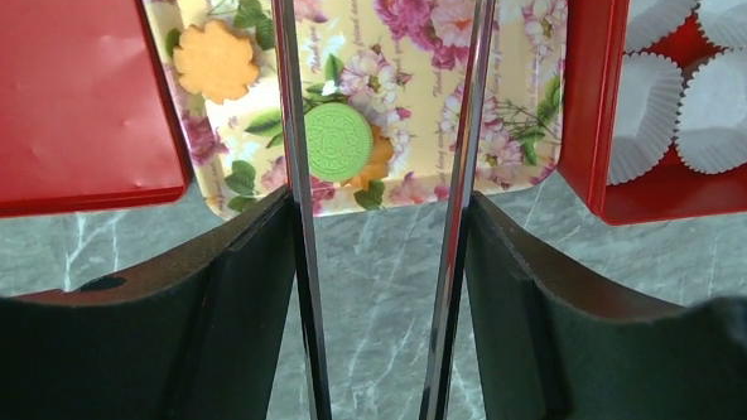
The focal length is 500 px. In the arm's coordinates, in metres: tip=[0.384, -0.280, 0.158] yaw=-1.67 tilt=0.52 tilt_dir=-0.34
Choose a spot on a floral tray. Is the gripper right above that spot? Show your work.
Floral tray: at (385, 9)
Where the gripper would land: (360, 78)
Error right in the picture ≈ 0.014 m
Error up in the picture ≈ 0.039 m
Picture right, in the arm's axes = (cos(yaw), sin(yaw)) = (cos(-1.67), sin(-1.67)) = (-0.099, -0.995)
Picture up, in the arm's axes = (-sin(yaw), cos(yaw)) = (0.995, -0.099)
Move = error right · picture right + error up · picture up = 0.014 · (-0.099, -0.995) + 0.039 · (0.995, -0.099) = (0.037, -0.018) m
Target = tip + move = (0.384, -0.280) + (0.037, -0.018) = (0.421, -0.298) m
Length of the move = √(0.037² + (-0.018)²) = 0.041 m
Lined up (within 0.02 m)? 0.041 ≥ 0.02, so no
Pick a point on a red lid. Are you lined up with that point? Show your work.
Red lid: at (88, 129)
Where the gripper would land: (360, 78)
Error right in the picture ≈ -0.155 m
Error up in the picture ≈ -0.027 m
Picture right, in the arm's axes = (cos(yaw), sin(yaw)) = (cos(-1.67), sin(-1.67)) = (-0.099, -0.995)
Picture up, in the arm's axes = (-sin(yaw), cos(yaw)) = (0.995, -0.099)
Move = error right · picture right + error up · picture up = -0.155 · (-0.099, -0.995) + (-0.027) · (0.995, -0.099) = (-0.012, 0.157) m
Target = tip + move = (0.384, -0.280) + (-0.012, 0.157) = (0.372, -0.123) m
Length of the move = √((-0.012)² + 0.157²) = 0.157 m
Lined up (within 0.02 m)? 0.157 ≥ 0.02, so no
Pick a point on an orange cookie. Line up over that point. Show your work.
Orange cookie: at (215, 63)
Where the gripper would land: (360, 78)
Error right in the picture ≈ -0.076 m
Error up in the picture ≈ 0.014 m
Picture right, in the arm's axes = (cos(yaw), sin(yaw)) = (cos(-1.67), sin(-1.67)) = (-0.099, -0.995)
Picture up, in the arm's axes = (-sin(yaw), cos(yaw)) = (0.995, -0.099)
Move = error right · picture right + error up · picture up = -0.076 · (-0.099, -0.995) + 0.014 · (0.995, -0.099) = (0.021, 0.074) m
Target = tip + move = (0.384, -0.280) + (0.021, 0.074) = (0.405, -0.206) m
Length of the move = √(0.021² + 0.074²) = 0.077 m
Lined up before the move (within 0.02 m)? 0.077 ≥ 0.02, so no
